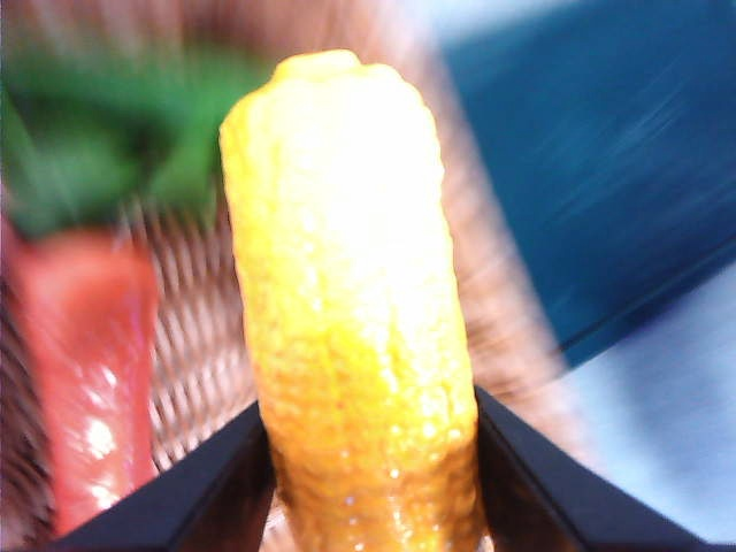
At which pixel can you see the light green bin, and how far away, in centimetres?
I can't find the light green bin in this picture.
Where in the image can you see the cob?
(351, 312)
